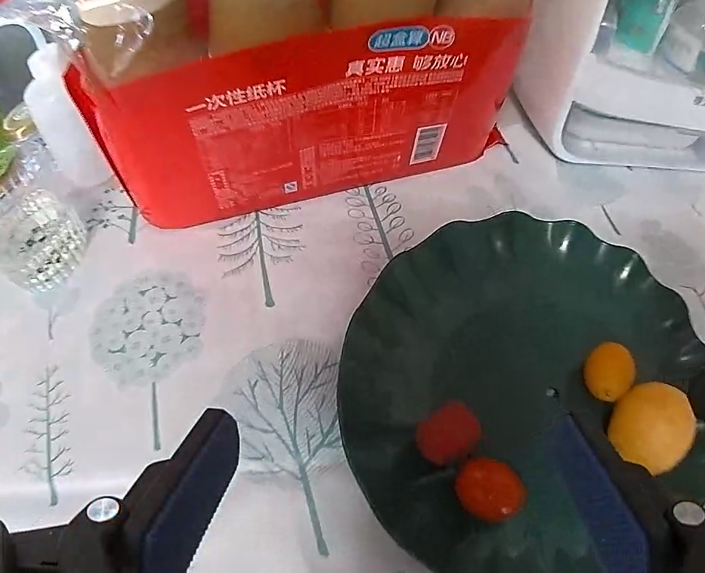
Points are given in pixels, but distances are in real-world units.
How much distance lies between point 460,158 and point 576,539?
0.931 feet

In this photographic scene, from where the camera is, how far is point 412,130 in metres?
0.301

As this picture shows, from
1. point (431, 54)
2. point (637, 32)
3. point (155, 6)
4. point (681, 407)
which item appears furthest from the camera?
point (637, 32)

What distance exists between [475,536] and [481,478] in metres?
0.035

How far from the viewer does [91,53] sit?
18.2cm

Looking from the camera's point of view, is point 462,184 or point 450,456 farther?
point 462,184

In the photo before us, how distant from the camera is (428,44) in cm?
23.6

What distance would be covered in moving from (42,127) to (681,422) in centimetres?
47.6

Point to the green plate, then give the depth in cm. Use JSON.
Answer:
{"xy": [514, 264], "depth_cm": 29.1}

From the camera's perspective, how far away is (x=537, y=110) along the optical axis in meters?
0.352

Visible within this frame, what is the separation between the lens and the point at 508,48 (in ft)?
0.842

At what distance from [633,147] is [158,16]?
394mm

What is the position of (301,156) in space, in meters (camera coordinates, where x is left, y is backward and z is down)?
(0.034, -0.294, -0.084)

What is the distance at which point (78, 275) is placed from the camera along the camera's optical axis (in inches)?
12.18

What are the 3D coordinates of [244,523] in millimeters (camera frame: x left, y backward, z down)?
(61, -224, 127)

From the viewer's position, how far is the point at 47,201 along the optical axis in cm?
29.2

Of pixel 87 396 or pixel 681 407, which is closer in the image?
pixel 681 407

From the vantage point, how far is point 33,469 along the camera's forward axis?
23.1cm

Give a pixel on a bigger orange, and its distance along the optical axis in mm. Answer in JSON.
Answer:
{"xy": [653, 427], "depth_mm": 200}
